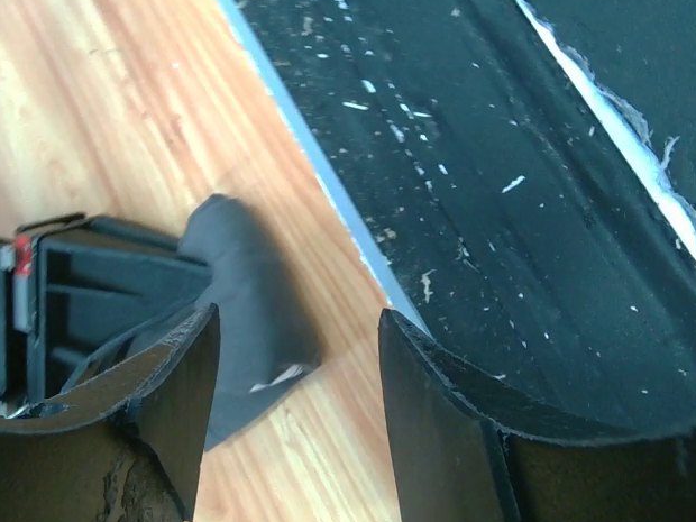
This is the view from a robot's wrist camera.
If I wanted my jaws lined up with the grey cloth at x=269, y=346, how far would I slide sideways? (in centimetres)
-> Left by 1.3 centimetres.
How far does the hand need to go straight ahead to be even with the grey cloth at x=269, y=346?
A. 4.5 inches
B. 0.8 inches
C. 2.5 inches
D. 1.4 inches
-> B
